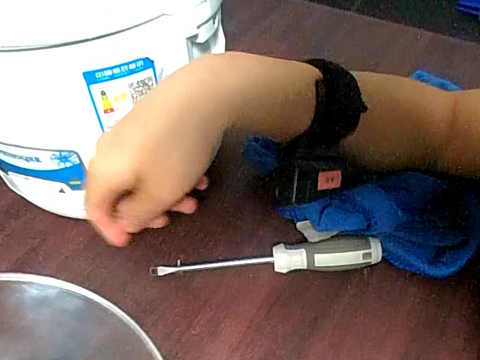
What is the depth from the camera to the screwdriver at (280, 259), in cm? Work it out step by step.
Edges: (149, 268), (379, 262)
Physical size parallel to the image plane ≈ 18.7 cm
Size in the image = √((379 - 149)² + (268 - 262)²) = 230 px
Focal length ≈ 400 px
Depth = focal length · physical size / size in the image = 400 · 18.7 / 230 = 32.5 cm
